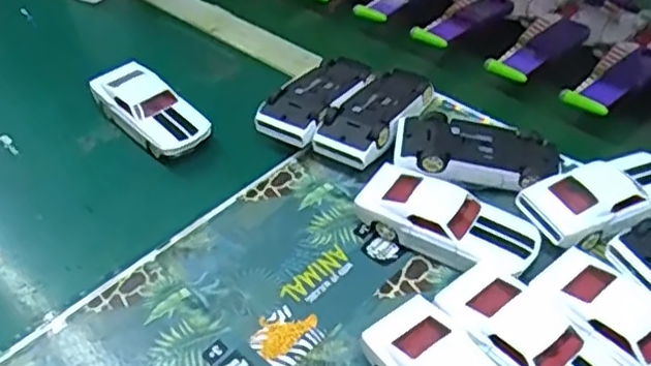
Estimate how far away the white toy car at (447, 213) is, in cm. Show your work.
Edges: (364, 187), (534, 261)
Real size ≈ 13.3 cm
Apparent size = √((534 − 364)² + (261 − 187)²) = 185 px
Focal length ≈ 670 px
Depth = focal length × real size / apparent size = 670 × 13.3 / 185 = 48.2 cm
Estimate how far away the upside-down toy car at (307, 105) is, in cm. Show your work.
Edges: (271, 137), (350, 59)
Real size ≈ 9.9 cm
Apparent size = √((350 − 271)² + (137 − 59)²) = 111 px
Depth = focal length × real size / apparent size = 670 × 9.9 / 111 = 59.8 cm
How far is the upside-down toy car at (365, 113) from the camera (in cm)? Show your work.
Edges: (409, 71), (330, 159)
Real size ≈ 10.1 cm
Apparent size = √((409 − 330)² + (159 − 71)²) = 118 px
Depth = focal length × real size / apparent size = 670 × 10.1 / 118 = 57.3 cm
